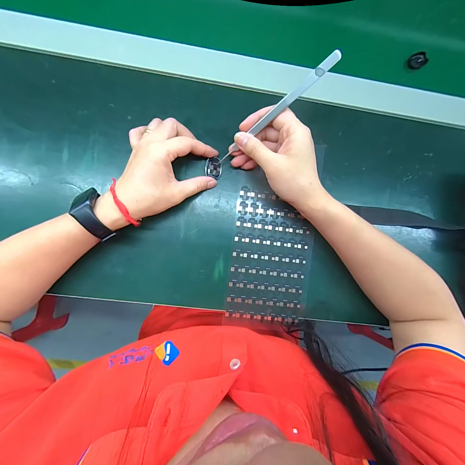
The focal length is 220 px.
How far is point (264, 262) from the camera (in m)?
0.30
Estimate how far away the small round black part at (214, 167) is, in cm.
28.6
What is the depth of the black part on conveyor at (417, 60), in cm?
32.1
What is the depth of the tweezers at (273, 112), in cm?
24.0
